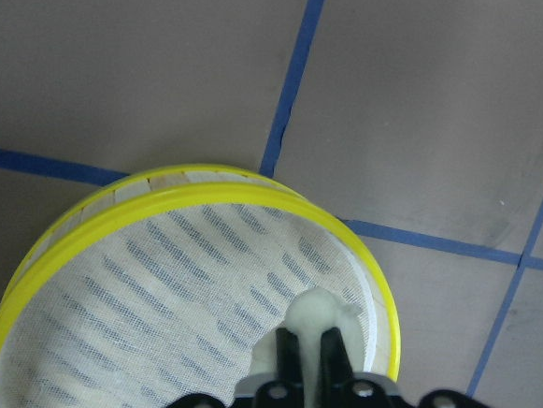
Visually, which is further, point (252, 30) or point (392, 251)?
point (392, 251)

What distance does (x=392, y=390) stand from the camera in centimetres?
11.9

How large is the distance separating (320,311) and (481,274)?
24.5 cm

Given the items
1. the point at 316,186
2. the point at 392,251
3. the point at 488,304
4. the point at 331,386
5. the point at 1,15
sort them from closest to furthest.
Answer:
the point at 331,386 < the point at 1,15 < the point at 316,186 < the point at 392,251 < the point at 488,304

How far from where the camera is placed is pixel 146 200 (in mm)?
189

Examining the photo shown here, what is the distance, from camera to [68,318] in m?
0.220

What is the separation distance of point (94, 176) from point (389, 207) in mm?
191

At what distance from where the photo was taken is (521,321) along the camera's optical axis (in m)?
0.380

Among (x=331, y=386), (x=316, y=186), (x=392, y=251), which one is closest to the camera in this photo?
(x=331, y=386)

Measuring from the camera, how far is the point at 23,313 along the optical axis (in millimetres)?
203

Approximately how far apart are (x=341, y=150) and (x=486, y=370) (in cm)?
25.4

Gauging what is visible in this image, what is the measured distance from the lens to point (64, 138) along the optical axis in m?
0.226

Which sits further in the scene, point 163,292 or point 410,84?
point 410,84

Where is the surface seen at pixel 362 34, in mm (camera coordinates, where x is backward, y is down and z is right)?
(-263, -104, 56)

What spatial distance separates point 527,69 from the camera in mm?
310

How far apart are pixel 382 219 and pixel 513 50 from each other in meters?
0.151

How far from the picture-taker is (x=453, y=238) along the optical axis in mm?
329

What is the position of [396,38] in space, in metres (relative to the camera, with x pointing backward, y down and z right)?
(-0.271, -0.104, 0.079)

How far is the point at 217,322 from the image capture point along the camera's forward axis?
0.254 meters

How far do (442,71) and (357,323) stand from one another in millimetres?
202

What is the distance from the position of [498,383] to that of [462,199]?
19.1 cm

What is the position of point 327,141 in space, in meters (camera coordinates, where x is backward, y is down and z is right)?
(-0.274, -0.040, 0.036)

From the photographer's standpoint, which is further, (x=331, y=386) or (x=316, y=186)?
(x=316, y=186)
